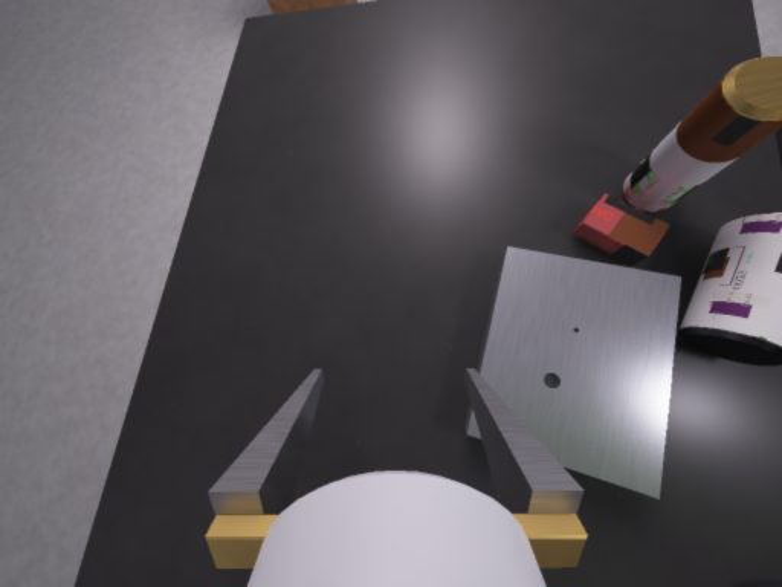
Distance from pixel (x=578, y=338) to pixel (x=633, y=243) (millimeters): 114 mm
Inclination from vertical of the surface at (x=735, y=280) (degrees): 39°
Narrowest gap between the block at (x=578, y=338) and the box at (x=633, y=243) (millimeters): 16 mm
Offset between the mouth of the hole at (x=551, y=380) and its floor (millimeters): 15 mm
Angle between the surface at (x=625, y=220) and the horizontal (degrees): 0°
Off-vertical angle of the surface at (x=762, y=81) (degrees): 90°
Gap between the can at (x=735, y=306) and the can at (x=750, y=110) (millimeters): 42 mm
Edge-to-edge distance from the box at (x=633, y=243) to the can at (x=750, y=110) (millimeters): 19 mm
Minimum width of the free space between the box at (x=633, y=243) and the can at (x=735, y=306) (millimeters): 40 mm
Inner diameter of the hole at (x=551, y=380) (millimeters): 14 mm
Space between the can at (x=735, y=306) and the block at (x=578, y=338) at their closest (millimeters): 7 mm
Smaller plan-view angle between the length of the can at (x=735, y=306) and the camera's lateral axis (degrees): 61°
